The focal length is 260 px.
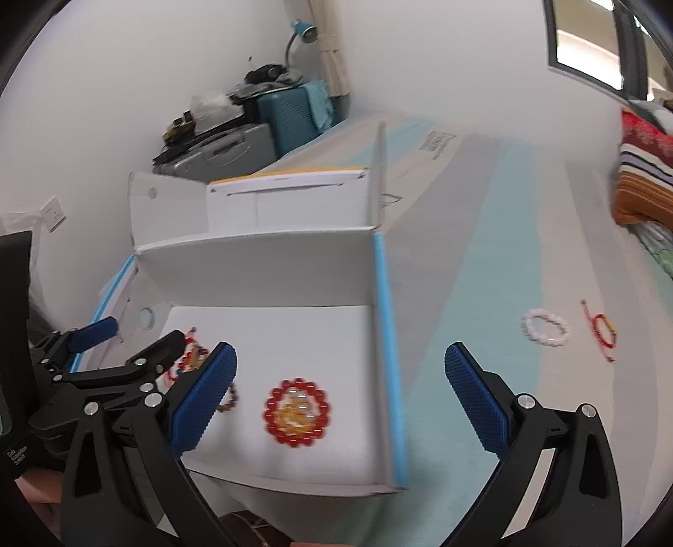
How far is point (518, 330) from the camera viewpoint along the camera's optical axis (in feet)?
0.93

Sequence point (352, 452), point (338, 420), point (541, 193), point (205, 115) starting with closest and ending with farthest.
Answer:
point (352, 452)
point (338, 420)
point (541, 193)
point (205, 115)

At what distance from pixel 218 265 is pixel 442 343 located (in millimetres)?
292

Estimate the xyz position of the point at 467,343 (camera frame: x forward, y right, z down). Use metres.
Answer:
(0.282, 0.150, 0.084)

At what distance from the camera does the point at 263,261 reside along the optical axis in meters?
0.29

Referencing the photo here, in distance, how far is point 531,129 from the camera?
0.76m

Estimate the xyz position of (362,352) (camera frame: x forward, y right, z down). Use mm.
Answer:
(293, 22, 91)

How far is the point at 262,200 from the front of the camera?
1.593 feet

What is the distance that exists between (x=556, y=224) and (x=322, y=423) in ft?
2.13

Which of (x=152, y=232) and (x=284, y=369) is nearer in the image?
(x=284, y=369)

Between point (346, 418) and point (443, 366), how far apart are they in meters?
0.12

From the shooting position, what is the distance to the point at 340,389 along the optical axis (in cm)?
26.1

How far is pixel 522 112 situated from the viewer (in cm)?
73.9

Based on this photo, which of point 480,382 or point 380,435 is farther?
point 380,435

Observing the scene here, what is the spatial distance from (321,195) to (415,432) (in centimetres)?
42.0

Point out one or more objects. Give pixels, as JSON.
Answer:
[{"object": "string bracelet", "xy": [602, 333]}, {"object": "bead bracelet", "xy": [546, 327]}]

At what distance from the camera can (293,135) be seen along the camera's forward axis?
0.97m

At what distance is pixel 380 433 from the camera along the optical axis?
0.22 meters
